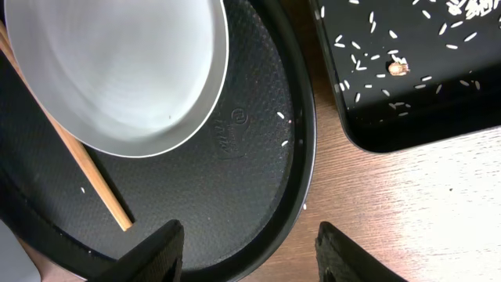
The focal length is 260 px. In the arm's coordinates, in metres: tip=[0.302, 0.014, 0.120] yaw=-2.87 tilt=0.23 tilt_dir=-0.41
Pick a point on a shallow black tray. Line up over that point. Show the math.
Shallow black tray: at (456, 112)
Spot straight below the gripper: (275, 140)
Gap right in the picture ≈ 0.125 m
Gap up in the picture ≈ 0.031 m
Picture right, in the arm's axes = (cos(yaw), sin(yaw)) = (cos(-2.87), sin(-2.87)) = (-0.963, -0.268)
Picture up, in the arm's axes = (-sin(yaw), cos(yaw)) = (0.268, -0.963)
Move = gap right × picture right + gap up × picture up = 0.125 × (-0.963, -0.268) + 0.031 × (0.268, -0.963) = (-0.112, -0.063) m
New position = tip + move = (0.302, 0.014) + (-0.112, -0.063) = (0.190, -0.049) m
Length of the move = √((-0.112)² + (-0.063)²) = 0.129 m
Lined up to begin with (within 0.02 m)? 0.129 ≥ 0.02, so no
